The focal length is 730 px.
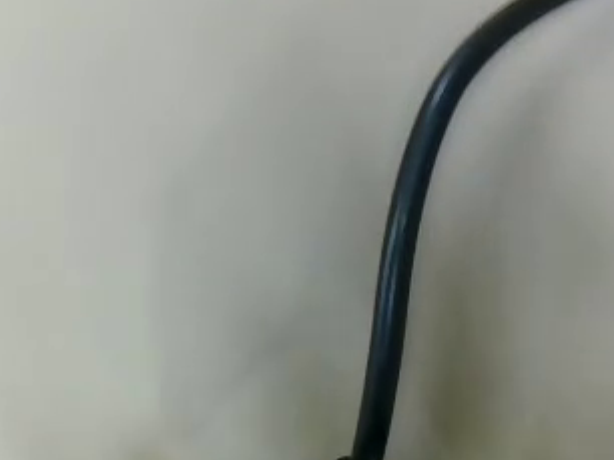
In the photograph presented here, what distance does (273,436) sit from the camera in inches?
6.34

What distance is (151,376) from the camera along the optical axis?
6.52 inches

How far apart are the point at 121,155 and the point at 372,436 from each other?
85mm

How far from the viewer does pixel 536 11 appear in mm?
148

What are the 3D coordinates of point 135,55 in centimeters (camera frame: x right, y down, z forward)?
(-4.0, -4.2, 16.6)

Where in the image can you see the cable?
[396, 274]

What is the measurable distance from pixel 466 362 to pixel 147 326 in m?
0.073

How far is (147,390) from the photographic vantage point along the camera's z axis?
0.544ft

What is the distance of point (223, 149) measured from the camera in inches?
6.40

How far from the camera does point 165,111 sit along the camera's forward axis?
0.165 metres

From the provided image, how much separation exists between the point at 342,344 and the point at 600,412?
0.060m

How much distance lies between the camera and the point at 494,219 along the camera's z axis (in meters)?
0.153

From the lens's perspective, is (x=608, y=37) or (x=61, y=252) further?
(x=61, y=252)

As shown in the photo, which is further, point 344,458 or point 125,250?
point 125,250

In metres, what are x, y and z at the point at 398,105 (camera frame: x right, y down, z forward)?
(0.020, -0.027, 0.156)

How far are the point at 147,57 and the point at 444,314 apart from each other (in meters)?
0.090

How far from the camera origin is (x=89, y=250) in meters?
0.168
